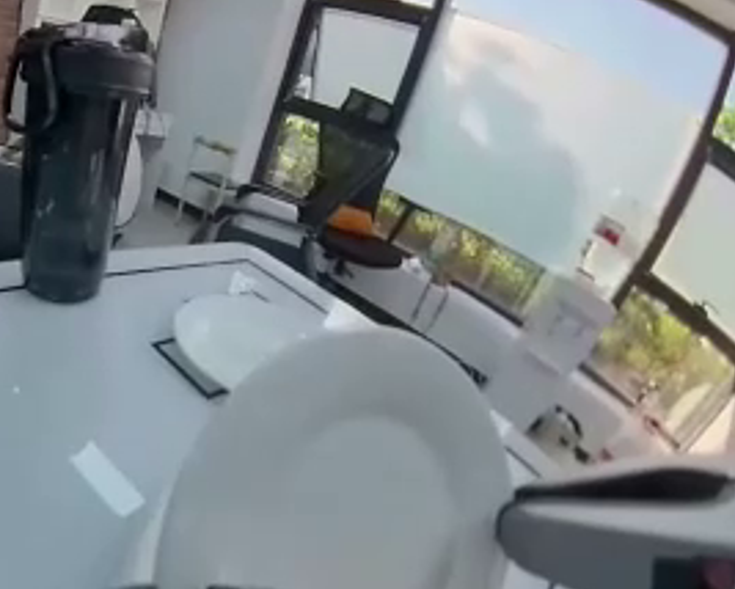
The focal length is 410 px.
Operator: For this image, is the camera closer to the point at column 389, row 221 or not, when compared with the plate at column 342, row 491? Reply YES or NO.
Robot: NO.
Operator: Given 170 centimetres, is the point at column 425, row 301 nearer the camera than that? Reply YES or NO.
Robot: NO.
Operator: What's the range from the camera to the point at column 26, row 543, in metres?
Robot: 0.107 metres.
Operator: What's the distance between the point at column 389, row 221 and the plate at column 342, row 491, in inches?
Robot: 117.2 inches.
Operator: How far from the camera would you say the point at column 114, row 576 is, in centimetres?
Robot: 12.0 centimetres.
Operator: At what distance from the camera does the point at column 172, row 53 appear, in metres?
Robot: 2.872 metres.
